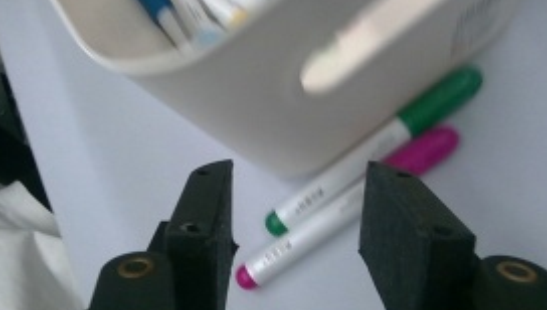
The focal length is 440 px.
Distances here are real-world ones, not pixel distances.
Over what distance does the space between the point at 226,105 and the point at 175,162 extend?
0.147 m

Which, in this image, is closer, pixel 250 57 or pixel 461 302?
pixel 461 302

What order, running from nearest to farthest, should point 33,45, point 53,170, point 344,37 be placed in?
1. point 344,37
2. point 53,170
3. point 33,45

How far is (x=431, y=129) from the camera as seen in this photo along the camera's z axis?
0.745ft

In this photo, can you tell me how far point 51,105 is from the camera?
33.4 cm

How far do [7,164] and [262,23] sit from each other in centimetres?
55.9

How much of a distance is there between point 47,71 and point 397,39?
29.3 cm

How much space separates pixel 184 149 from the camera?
283 millimetres

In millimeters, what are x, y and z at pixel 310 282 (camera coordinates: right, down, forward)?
(19, 68, 232)

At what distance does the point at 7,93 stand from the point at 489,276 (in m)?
1.585

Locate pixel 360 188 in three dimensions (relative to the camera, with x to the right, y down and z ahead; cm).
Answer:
(4.5, 1.7, 22.7)

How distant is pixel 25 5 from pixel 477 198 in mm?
395

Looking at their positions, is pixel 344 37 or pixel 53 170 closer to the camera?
pixel 344 37

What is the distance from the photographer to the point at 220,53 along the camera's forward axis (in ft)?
0.384

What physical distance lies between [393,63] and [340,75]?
0.029 meters

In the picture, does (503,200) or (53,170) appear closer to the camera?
(503,200)

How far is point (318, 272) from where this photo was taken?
23.2 centimetres

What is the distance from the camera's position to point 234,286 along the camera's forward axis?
244mm

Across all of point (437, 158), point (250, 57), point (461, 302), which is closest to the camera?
point (461, 302)

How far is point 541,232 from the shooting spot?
0.675 feet

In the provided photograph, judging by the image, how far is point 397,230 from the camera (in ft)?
0.268

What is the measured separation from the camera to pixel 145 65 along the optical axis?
117 mm

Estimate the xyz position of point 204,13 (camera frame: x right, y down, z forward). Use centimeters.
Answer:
(-4.4, -9.0, 27.7)
